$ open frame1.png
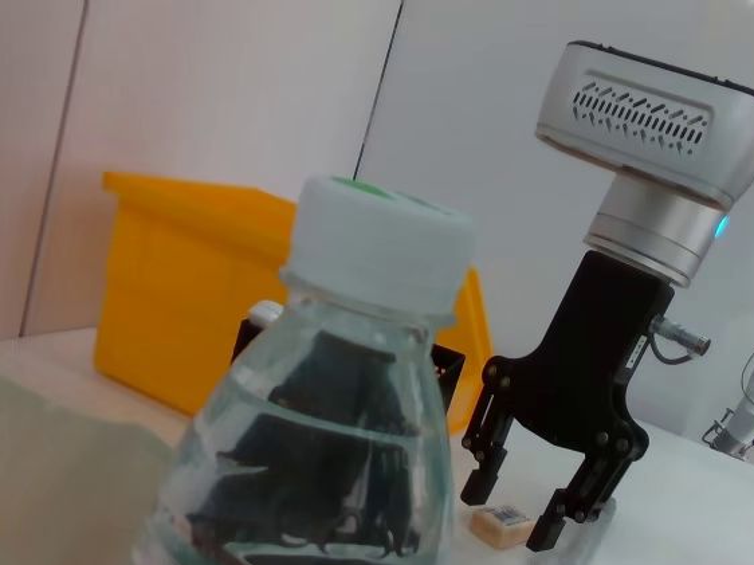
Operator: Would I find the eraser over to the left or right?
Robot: right
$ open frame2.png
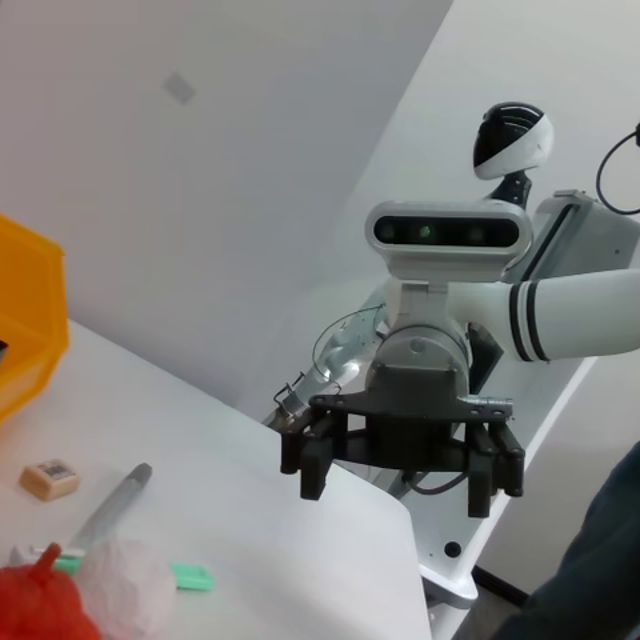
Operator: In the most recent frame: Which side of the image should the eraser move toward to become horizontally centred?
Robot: right
